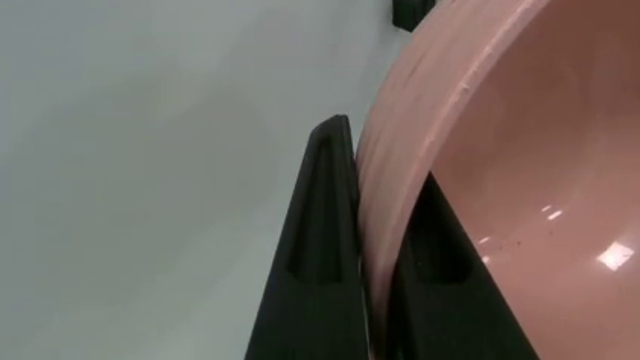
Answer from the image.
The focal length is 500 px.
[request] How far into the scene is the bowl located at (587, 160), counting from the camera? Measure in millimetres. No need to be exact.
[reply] approximately 159 millimeters
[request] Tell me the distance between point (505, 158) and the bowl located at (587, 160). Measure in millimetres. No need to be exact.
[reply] approximately 31 millimeters
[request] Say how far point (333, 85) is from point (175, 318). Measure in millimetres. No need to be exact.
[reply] approximately 147 millimeters
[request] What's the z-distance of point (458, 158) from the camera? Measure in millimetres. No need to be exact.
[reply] approximately 142 millimeters
